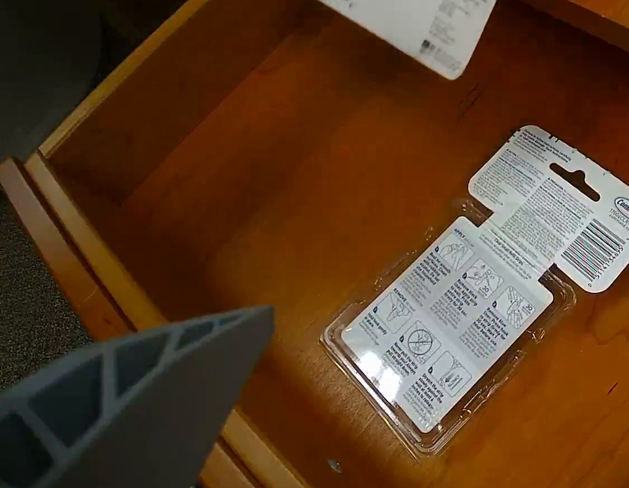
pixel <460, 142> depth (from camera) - 13.4 inches
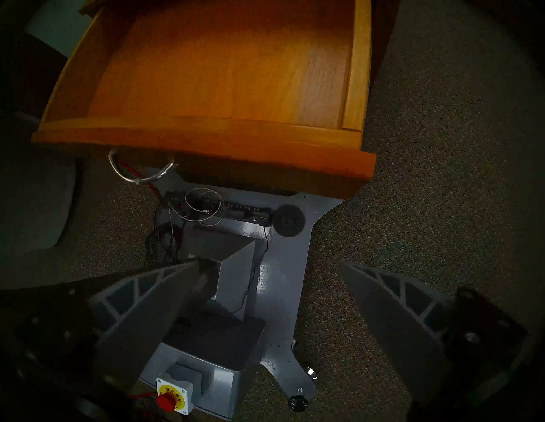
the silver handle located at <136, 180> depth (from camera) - 8.5 inches
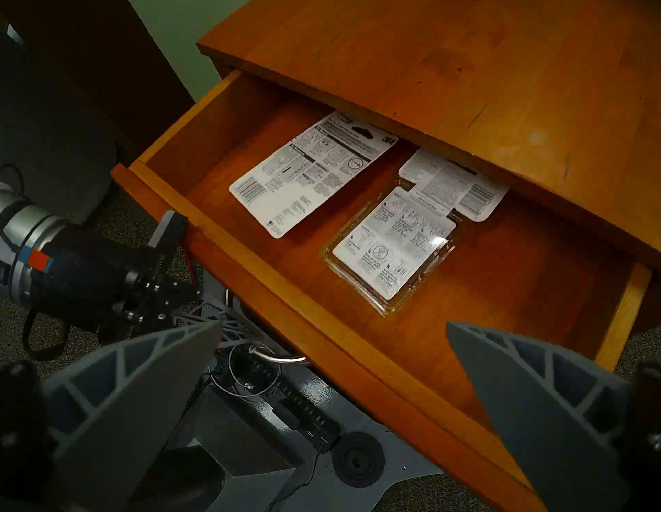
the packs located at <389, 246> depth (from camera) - 11.6 inches
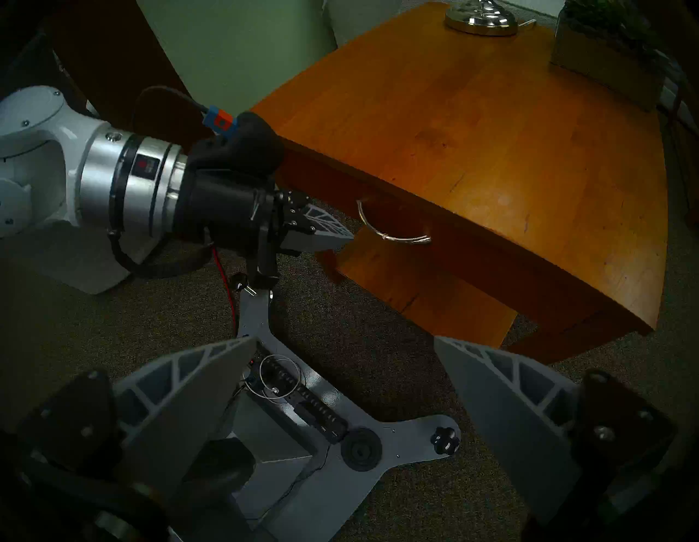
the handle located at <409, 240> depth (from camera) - 12.1 inches
